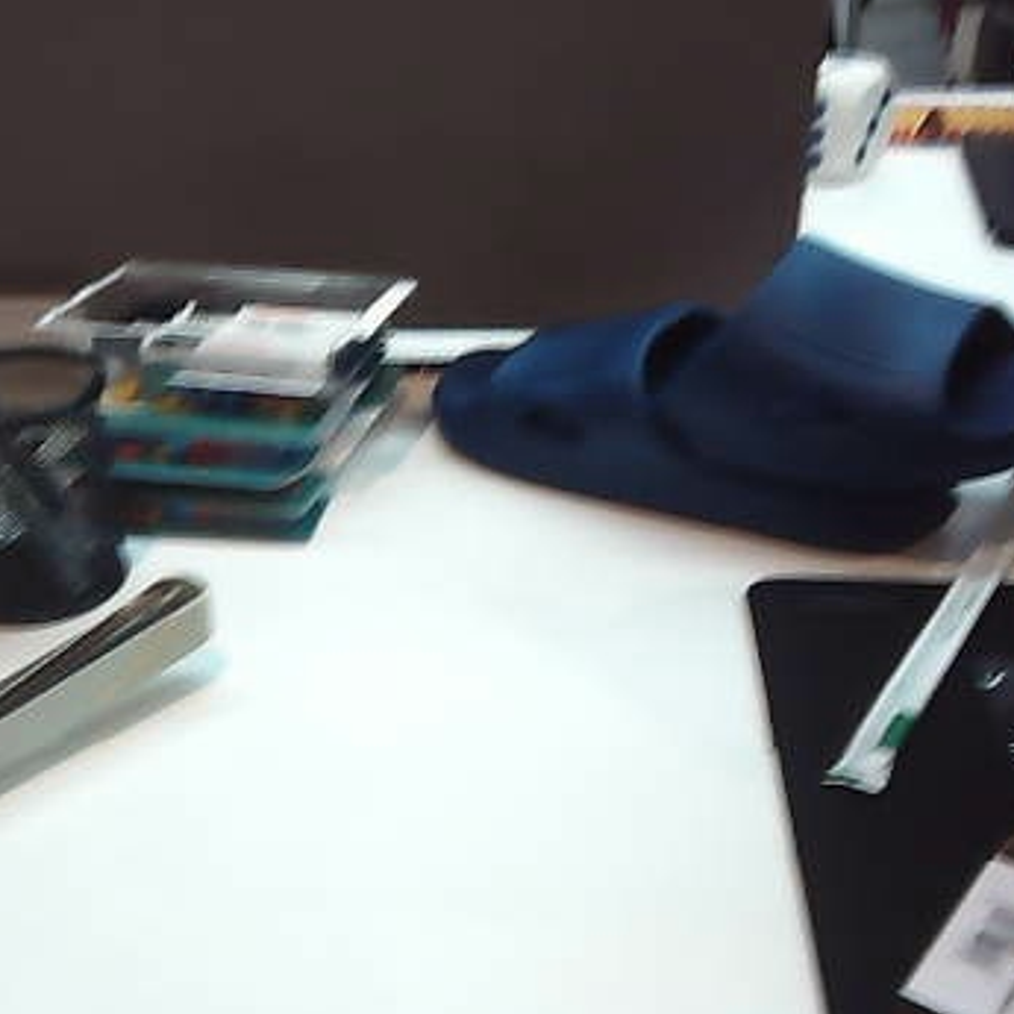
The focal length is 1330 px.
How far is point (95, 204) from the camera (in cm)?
80.6
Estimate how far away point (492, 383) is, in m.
0.70
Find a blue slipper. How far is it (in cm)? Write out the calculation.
Pixel: (774, 401)
Endpoints: (847, 487), (919, 288)
Apparent size = sqrt((919 - 847)^2 + (487 - 288)^2) = 212 px
Real size: about 9.4 cm
Distance from the camera = focal length * real size / apparent size = 1330 * 9.4 / 212 = 59.0 cm
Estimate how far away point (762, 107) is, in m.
0.73
